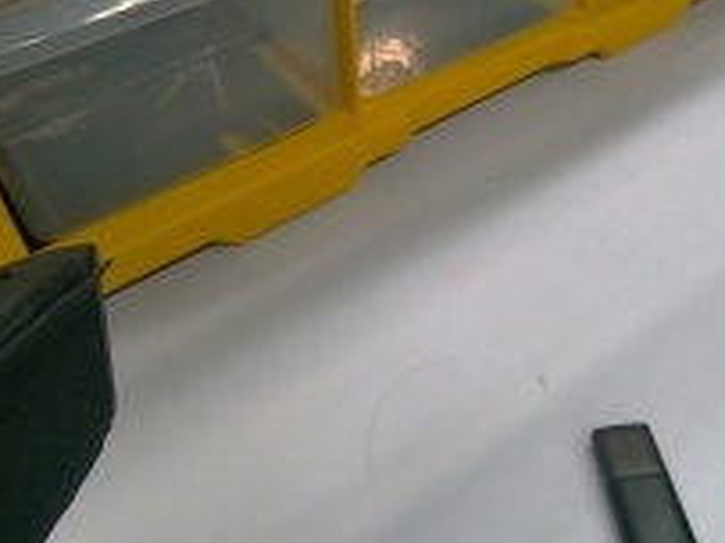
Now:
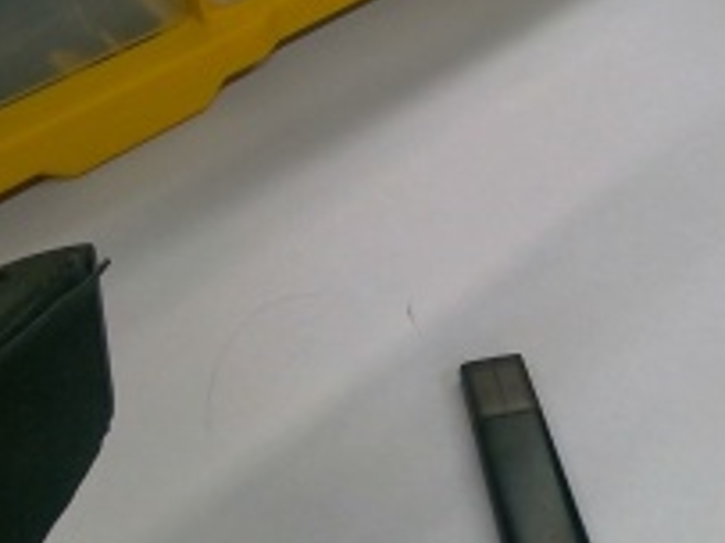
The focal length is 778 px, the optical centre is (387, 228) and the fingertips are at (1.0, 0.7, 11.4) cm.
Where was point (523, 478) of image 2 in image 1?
[655, 534]
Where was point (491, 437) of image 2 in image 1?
[623, 496]
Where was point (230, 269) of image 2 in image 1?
[379, 334]
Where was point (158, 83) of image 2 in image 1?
[315, 166]
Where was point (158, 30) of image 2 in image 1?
[316, 119]
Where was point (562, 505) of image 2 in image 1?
out of view
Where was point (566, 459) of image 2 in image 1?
[693, 520]
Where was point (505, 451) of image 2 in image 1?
[638, 510]
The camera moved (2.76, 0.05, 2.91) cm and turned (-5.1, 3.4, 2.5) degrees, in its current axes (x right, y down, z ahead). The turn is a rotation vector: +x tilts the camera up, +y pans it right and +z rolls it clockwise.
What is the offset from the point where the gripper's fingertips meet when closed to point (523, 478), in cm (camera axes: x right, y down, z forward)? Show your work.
Match in image 1: (655, 534)
Lens distortion: small
Without the rotation = (655, 534) rotated by (5.1, -3.4, -2.5) degrees = (608, 441)
Shift in x = 608 − 523 = 85 px
Pixels from centre = 608 − 387 = 221 px
Depth = (focal length × move right − pixels from centre × move ahead) / shift = (778 × 2.76 − 221 × 2.91) / 85 = (2147.28 − 643.11) / 85 = 1504.17 / 85 = 17.7 cm
Right of the camera = (x − centre x) × depth / focal length = (523 − 387) × 17.7 / 778 = 3.1 cm
Down from the camera = (y − centre y) × depth / focal length = (478 − 228) × 17.7 / 778 = 5.7 cm
Offset = (right, down, depth) − fingertips = (3.1, 5.7, 17.7) − (1.0, 0.7, 11.4) = (2.1, 5.0, 6.3) cm
Between the fingers? no
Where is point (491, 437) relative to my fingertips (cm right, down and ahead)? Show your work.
Match in image 1: (623, 496)
Lens distortion: small
Without the rotation = (623, 496) rotated by (5.1, -3.4, -2.5) degrees = (578, 408)
Shift in x = 578 − 491 = 87 px
Pixels from centre = 578 − 387 = 191 px
Depth = (focal length × move right − pixels from centre × move ahead) / shift = (778 × 2.76 − 191 × 2.91) / 87 = (2147.28 − 555.81) / 87 = 1591.47 / 87 = 18.3 cm
Right of the camera = (x − centre x) × depth / focal length = (491 − 387) × 18.3 / 778 = 2.4 cm
Down from the camera = (y − centre y) × depth / focal length = (437 − 228) × 18.3 / 778 = 4.9 cm
Offset = (right, down, depth) − fingertips = (2.4, 4.9, 18.3) − (1.0, 0.7, 11.4) = (1.4, 4.2, 6.9) cm
Between the fingers? no
